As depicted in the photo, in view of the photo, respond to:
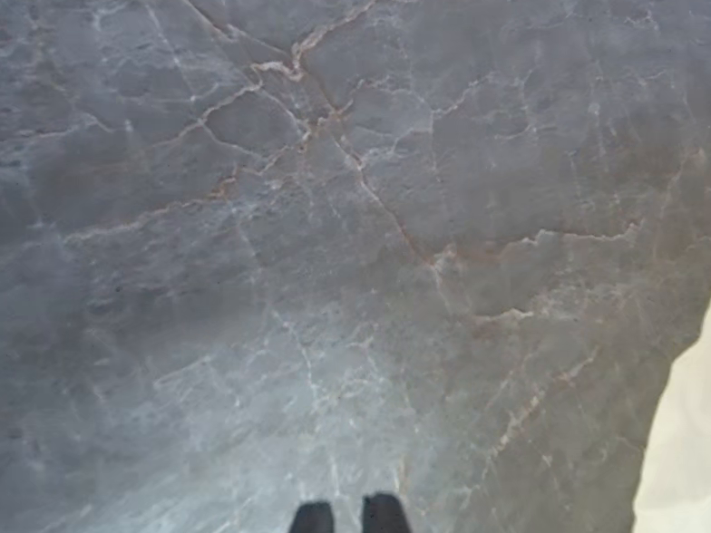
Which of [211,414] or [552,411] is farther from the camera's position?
[552,411]

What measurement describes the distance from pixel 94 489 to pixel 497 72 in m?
0.16

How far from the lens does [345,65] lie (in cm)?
16.5

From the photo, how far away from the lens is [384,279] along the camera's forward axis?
169mm

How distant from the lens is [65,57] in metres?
0.13

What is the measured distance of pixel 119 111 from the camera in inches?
5.19

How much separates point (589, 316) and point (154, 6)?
165 mm

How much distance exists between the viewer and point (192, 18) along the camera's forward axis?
142 mm

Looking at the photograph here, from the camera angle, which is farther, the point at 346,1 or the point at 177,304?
the point at 346,1

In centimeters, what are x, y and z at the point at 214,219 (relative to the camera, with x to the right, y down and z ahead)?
(-3.3, -1.1, 14.3)

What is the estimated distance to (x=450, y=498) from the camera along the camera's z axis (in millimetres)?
178

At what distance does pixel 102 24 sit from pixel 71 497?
3.66 inches

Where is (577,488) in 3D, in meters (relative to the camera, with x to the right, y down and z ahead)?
(0.070, 0.064, 0.206)

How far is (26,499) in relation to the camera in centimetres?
12.2

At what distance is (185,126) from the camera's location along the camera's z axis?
14.0 cm

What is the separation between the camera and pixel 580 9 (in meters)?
0.22

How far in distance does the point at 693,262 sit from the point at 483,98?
119mm

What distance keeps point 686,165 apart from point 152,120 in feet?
0.71

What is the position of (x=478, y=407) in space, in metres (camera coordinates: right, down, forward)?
(0.035, 0.037, 0.185)

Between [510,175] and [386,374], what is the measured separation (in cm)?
7.4

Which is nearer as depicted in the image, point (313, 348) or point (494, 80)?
point (313, 348)

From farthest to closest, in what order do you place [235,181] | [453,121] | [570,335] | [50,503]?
[570,335] > [453,121] > [235,181] > [50,503]

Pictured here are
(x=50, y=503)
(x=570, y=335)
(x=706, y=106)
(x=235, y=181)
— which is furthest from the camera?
(x=706, y=106)
